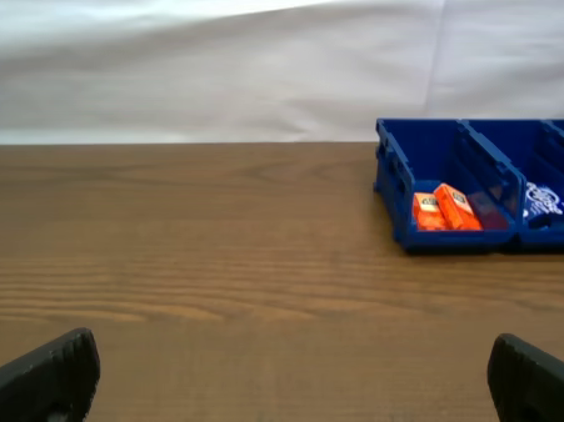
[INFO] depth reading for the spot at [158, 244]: 40 cm
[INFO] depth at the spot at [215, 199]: 47 cm
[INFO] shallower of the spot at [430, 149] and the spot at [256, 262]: the spot at [256, 262]
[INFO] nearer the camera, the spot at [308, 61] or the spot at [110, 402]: the spot at [110, 402]
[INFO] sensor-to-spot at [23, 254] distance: 39 cm
